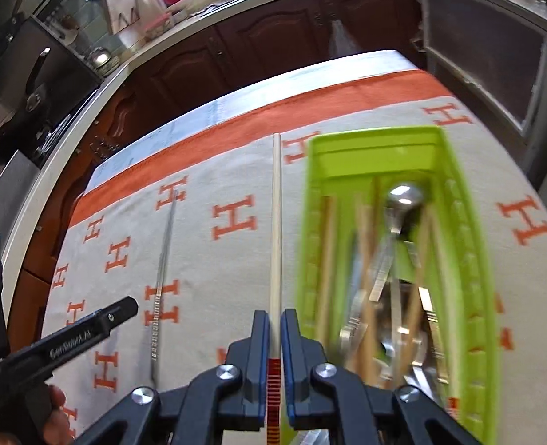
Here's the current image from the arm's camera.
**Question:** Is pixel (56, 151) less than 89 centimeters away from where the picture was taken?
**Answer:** Yes.

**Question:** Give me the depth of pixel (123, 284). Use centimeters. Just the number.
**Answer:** 27.8

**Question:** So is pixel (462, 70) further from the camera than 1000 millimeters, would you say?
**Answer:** No.

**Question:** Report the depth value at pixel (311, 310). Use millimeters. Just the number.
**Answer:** 163

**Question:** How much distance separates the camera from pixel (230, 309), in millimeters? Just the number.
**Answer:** 214

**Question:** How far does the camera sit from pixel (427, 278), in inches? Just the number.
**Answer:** 6.7

